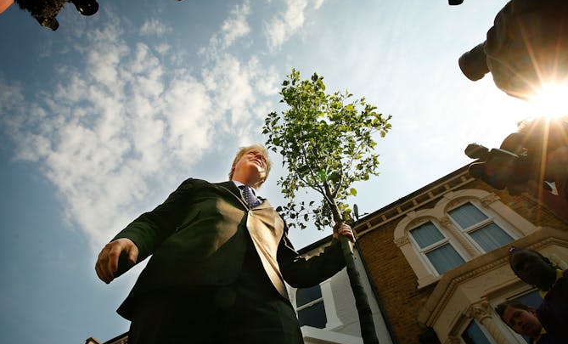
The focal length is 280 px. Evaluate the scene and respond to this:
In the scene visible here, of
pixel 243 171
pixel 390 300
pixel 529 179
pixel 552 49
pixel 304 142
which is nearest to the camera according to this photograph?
pixel 552 49

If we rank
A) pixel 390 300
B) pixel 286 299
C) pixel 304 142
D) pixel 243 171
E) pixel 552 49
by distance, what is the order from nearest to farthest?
pixel 552 49 → pixel 286 299 → pixel 243 171 → pixel 304 142 → pixel 390 300

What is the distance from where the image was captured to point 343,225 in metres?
3.10

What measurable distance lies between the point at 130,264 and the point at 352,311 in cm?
826

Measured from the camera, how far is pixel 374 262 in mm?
9242

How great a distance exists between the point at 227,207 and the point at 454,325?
6.92 metres

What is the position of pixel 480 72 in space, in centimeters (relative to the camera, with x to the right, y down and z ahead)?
(154, -78, 213)

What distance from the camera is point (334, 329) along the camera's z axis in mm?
8290

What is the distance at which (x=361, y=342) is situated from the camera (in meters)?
7.06

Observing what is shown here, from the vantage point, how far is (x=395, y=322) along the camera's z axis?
7486 mm

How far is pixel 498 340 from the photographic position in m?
5.80

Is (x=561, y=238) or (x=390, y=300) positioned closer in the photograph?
(x=561, y=238)

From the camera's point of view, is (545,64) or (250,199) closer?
(545,64)

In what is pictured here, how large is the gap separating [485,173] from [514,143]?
375 mm

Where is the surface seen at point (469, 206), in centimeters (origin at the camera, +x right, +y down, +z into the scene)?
(616, 114, 913)

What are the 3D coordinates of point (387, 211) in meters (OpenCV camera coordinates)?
(3.91, 1.49, 10.49)

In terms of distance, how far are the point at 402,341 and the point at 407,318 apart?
0.57 meters

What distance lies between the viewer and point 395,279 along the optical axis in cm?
836

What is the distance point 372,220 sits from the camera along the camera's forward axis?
10.5 metres

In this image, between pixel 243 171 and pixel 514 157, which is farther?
pixel 243 171

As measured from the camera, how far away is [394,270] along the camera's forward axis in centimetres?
861

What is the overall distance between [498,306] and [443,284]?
3.72ft

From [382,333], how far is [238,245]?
7.22 metres
